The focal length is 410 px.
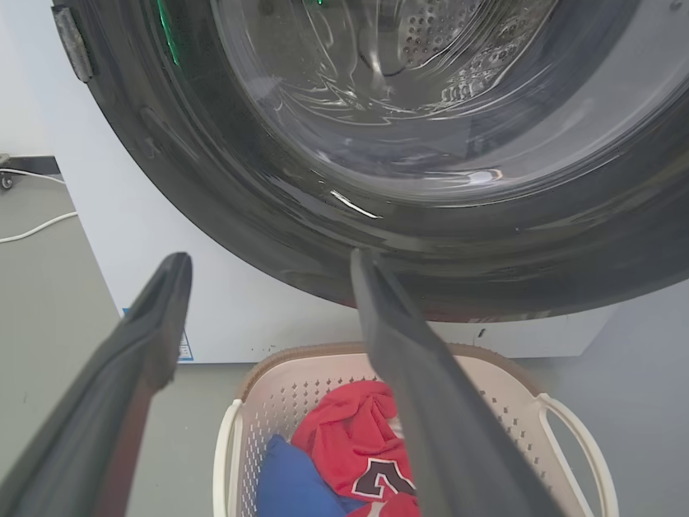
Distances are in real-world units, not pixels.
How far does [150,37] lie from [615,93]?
0.366 metres

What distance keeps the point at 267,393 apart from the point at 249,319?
9.3 centimetres

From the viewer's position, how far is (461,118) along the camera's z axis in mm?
376

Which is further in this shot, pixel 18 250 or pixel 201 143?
pixel 18 250

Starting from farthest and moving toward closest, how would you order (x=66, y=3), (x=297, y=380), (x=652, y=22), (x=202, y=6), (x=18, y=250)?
(x=18, y=250) > (x=297, y=380) > (x=652, y=22) > (x=202, y=6) > (x=66, y=3)

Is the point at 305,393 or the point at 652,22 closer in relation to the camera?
the point at 652,22

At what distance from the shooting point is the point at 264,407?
1.404 feet

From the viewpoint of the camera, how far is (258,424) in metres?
0.420

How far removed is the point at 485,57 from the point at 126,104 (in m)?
0.299

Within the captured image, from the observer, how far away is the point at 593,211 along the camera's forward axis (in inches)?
13.66

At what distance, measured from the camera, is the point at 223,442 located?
1.050 feet

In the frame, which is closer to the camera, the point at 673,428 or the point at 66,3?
the point at 66,3

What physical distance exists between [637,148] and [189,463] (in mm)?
543

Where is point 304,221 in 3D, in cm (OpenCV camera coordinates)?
(-3.5, -3.2, 34.2)

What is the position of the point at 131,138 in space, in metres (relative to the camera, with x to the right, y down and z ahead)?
(-0.159, -0.089, 0.277)

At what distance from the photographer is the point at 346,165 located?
36.3 cm

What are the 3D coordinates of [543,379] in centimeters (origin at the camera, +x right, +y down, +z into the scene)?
(27.4, 16.8, 60.5)

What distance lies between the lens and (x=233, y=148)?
11.79 inches

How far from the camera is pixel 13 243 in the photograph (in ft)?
2.400

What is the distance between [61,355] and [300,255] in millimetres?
464

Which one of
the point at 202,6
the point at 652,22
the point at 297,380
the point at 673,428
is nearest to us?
the point at 202,6

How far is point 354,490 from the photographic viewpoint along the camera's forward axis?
0.396 metres

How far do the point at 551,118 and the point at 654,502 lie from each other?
450mm
